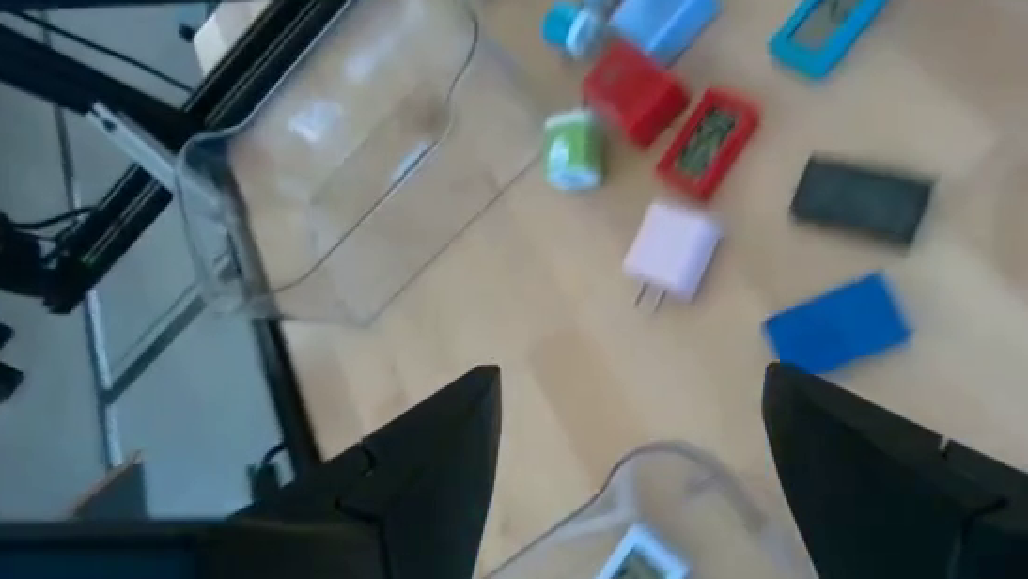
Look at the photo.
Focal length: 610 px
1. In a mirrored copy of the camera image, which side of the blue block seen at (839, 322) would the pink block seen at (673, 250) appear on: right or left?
Right
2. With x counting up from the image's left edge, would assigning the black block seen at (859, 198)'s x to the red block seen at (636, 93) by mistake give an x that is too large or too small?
Too large
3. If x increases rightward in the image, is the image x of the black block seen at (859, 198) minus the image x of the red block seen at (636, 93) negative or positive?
Positive
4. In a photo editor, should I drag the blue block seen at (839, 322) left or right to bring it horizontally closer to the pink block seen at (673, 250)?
Left
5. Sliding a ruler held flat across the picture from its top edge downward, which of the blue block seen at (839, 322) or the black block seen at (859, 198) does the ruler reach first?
The black block
